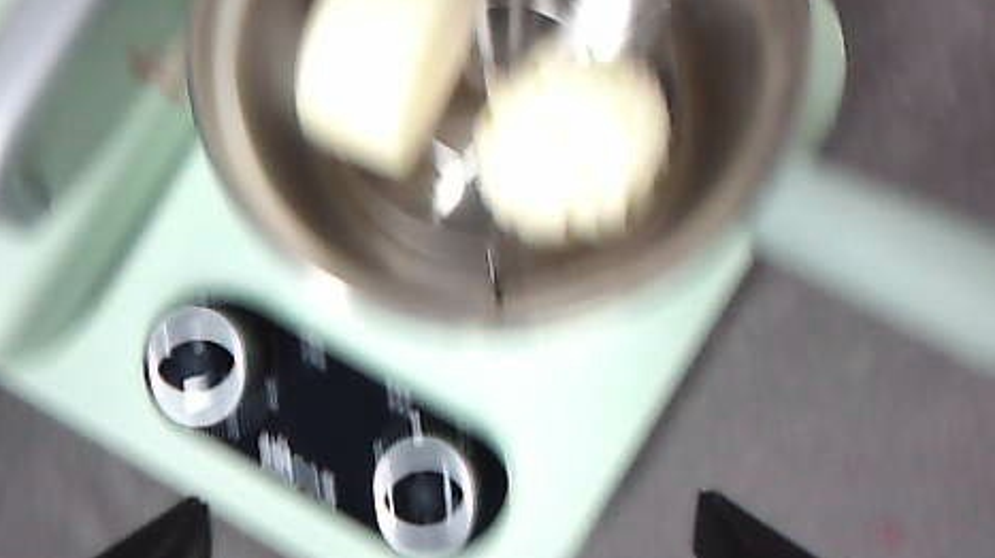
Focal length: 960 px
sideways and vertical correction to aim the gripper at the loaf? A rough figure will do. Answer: Translate 18 mm to the left and 41 mm up.
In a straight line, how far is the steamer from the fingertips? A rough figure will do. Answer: Looks like 147 mm.
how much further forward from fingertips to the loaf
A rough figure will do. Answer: 162 mm more.
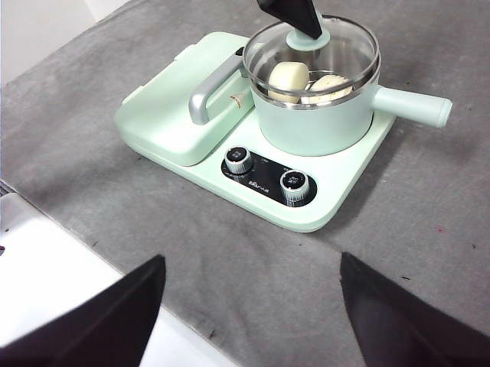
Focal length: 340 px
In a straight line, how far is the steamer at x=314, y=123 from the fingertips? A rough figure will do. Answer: Looks like 299 mm.
